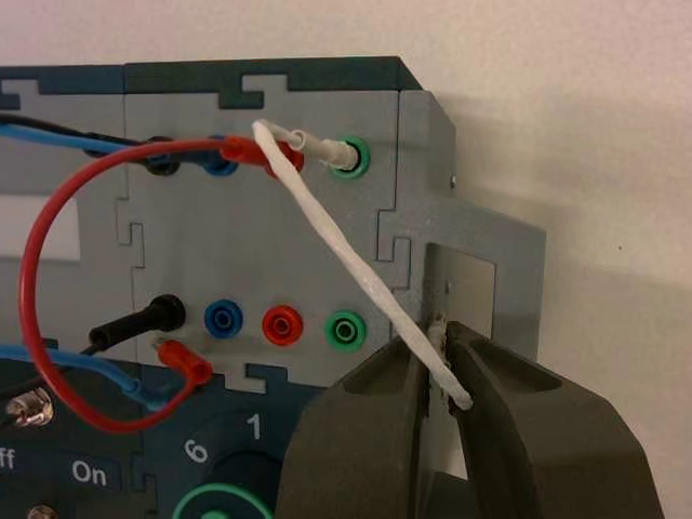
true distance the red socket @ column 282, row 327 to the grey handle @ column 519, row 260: 8 cm.
